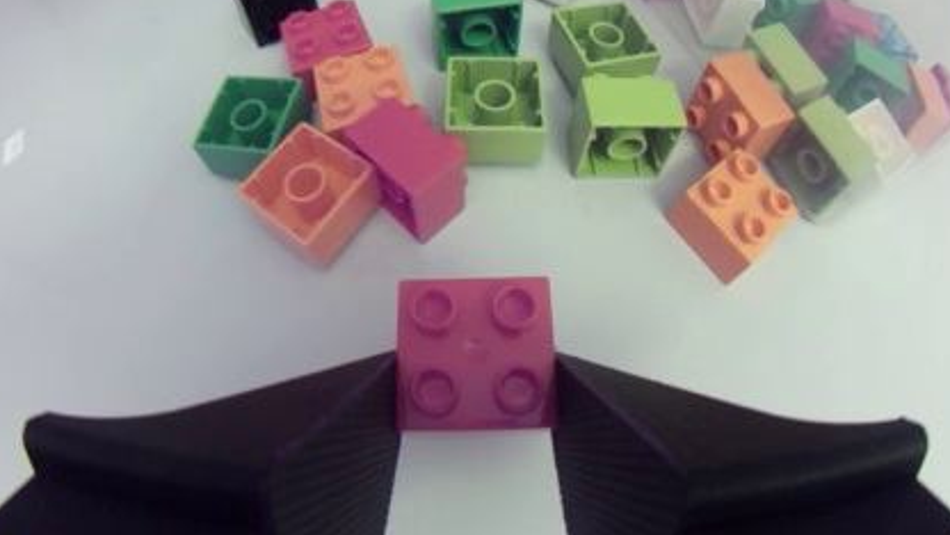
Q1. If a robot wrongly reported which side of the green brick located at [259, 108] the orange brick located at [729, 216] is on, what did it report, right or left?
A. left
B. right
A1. A

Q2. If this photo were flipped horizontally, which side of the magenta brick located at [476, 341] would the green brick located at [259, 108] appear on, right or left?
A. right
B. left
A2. A

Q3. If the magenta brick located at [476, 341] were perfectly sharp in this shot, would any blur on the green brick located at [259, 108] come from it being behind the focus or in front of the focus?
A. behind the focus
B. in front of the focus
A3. A

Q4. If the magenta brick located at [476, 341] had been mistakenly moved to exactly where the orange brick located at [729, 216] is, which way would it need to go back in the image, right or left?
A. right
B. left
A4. B

